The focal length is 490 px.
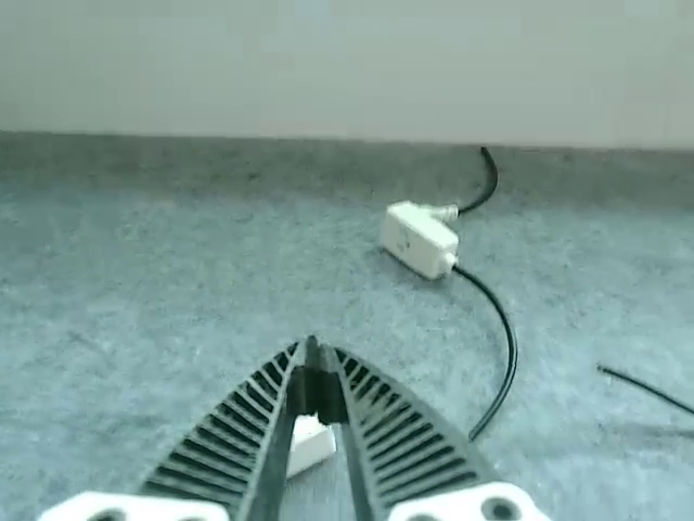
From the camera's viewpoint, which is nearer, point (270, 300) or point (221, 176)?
point (270, 300)

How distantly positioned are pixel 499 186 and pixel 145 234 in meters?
0.274

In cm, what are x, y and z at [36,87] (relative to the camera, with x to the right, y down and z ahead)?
(-29.1, -15.5, 43.7)

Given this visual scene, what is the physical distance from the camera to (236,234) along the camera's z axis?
1.105 feet

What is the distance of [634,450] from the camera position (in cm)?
22.1

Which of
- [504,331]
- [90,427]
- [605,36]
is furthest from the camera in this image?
[605,36]

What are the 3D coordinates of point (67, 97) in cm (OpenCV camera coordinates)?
(-26.5, -14.7, 44.0)

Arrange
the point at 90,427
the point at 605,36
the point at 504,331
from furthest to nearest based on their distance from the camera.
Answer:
the point at 605,36, the point at 504,331, the point at 90,427

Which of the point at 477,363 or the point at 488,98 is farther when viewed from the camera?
the point at 488,98

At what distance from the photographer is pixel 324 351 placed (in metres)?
0.126

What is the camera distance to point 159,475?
0.273 ft

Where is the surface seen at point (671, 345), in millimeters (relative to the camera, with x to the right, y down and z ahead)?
(172, 47, 273)

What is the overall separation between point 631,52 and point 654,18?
2.8cm

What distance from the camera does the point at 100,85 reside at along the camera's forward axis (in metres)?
0.433

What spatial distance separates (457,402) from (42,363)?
20.7 centimetres

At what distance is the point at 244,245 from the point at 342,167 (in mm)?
132

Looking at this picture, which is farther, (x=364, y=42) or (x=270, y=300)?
(x=364, y=42)

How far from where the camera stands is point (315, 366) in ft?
0.390

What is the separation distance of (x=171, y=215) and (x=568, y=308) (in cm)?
27.3

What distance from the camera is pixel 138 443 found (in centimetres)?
21.5

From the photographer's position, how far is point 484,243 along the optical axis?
1.123ft

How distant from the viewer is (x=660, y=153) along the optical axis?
459 mm

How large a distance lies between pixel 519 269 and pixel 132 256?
9.83 inches
